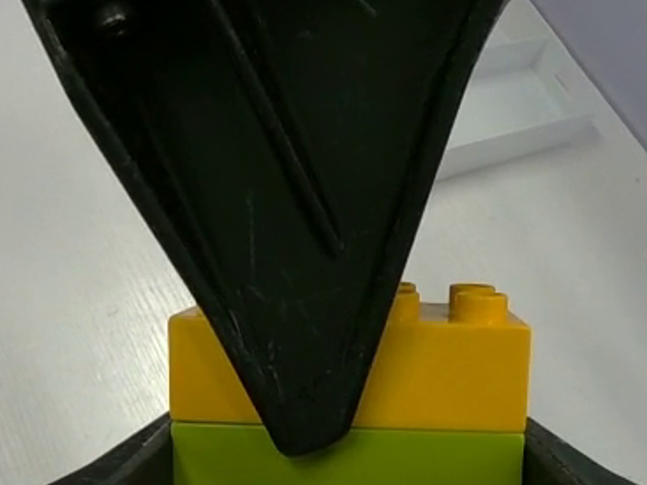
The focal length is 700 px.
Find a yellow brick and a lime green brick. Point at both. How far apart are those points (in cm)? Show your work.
Yellow brick: pixel (450, 369), depth: about 12.1 cm
Lime green brick: pixel (411, 480), depth: about 12.4 cm
Gap across the image: about 2.1 cm
Depth gap = 12.4 - 12.1 = 0.3 cm
Total distance = sqrt(gap across the image^2 + depth gap^2) = sqrt(2.1^2 + 0.3^2) = 2.1 cm
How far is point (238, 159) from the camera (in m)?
0.105
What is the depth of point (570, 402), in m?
0.431
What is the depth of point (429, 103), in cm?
10.2
